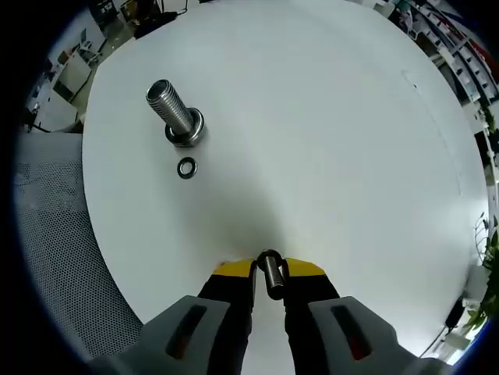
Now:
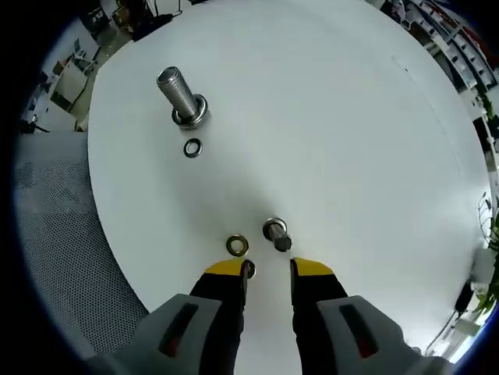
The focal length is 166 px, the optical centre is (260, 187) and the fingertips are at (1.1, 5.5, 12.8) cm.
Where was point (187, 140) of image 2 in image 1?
[181, 159]
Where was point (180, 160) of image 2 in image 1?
[174, 180]
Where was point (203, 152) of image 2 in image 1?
[198, 172]
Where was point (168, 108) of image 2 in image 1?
[162, 123]
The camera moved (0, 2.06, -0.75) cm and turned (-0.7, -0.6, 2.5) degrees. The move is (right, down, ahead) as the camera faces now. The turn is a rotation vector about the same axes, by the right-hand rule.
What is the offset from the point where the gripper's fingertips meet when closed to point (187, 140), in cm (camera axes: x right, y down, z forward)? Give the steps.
Same point in image 1: (181, 159)
Lens distortion: too large to triangulate
Estimated depth: about 14.7 cm
Right of the camera: about -7.2 cm
Down from the camera: about -4.7 cm
From the fingertips = (right, down, depth) - fingertips = (-7.2, -4.7, 14.7) - (1.1, 5.5, 12.8) = (-8.3, -10.2, 1.9) cm
If I closed now, would that point be between the fingertips? no
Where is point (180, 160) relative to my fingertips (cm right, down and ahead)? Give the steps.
Same point in image 1: (174, 180)
Lens distortion: too large to triangulate
Estimated depth: about 14.4 cm
Right of the camera: about -7.7 cm
Down from the camera: about -2.6 cm
From the fingertips = (right, down, depth) - fingertips = (-7.7, -2.6, 14.4) - (1.1, 5.5, 12.8) = (-8.8, -8.1, 1.6) cm
If I closed now, would that point be between the fingertips? no
